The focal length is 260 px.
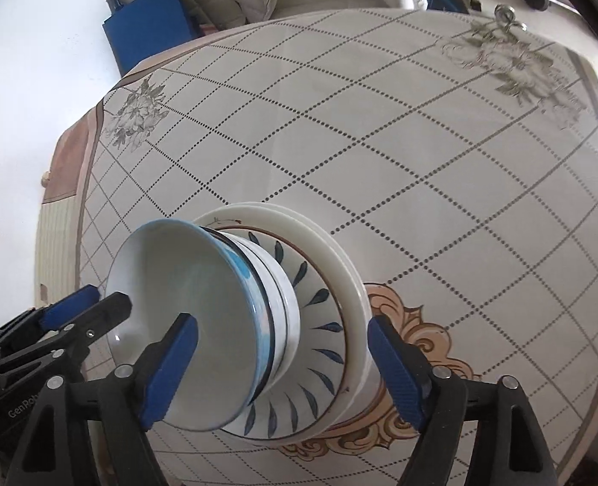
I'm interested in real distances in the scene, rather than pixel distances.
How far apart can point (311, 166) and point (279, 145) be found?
1.55 inches

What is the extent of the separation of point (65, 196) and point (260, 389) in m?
0.608

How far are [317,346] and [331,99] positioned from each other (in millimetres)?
214

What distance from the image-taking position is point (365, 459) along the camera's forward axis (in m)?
0.181

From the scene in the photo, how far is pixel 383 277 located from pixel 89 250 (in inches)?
17.41

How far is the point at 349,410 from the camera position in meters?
0.193

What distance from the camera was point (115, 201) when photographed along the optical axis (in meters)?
0.320

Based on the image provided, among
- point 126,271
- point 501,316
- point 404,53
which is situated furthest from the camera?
point 404,53

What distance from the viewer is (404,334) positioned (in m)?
0.187

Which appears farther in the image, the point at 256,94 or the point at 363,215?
the point at 256,94

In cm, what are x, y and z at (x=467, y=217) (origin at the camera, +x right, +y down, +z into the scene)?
(13.3, -2.0, 17.7)

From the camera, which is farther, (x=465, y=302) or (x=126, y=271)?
(x=465, y=302)

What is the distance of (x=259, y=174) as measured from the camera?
23.9 centimetres

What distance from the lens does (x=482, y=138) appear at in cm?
17.4

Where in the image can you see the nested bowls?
[215,324]

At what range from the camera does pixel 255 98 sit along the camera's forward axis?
24.9 centimetres

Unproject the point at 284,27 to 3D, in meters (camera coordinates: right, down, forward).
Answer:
(-0.012, -0.268, 0.246)

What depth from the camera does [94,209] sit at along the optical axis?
0.344m
